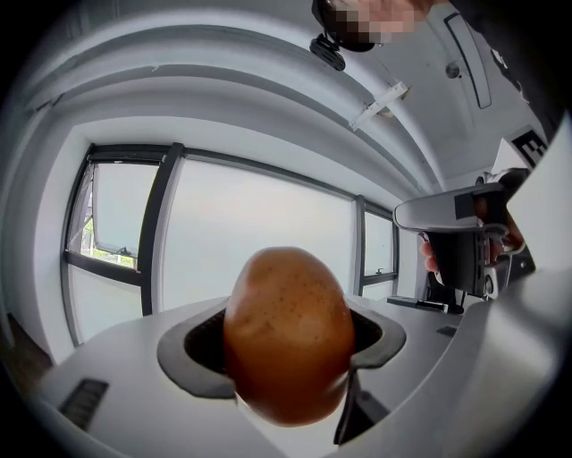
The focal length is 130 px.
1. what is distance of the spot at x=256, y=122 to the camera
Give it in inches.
24.5 in
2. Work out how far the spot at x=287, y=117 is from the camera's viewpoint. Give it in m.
0.708 m
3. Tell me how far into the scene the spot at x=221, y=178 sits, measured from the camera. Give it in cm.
84.9 cm
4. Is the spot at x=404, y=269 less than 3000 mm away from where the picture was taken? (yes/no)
Yes
